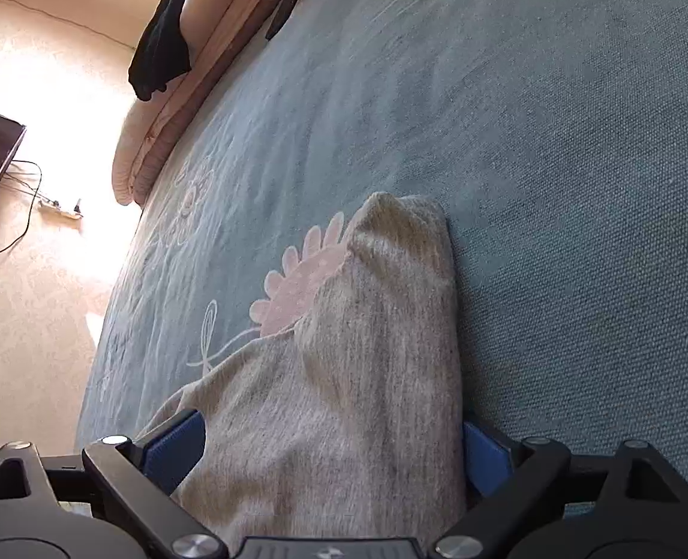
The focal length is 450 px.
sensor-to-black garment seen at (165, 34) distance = 33.7 in
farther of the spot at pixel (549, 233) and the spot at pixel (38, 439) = the spot at pixel (38, 439)
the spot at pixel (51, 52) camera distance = 72.5 in
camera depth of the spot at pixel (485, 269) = 6.6 in
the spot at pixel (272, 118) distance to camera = 18.3 in
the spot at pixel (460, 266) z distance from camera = 7.0 in
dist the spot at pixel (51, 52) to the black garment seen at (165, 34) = 67.0 in
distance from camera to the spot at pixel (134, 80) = 36.1 in
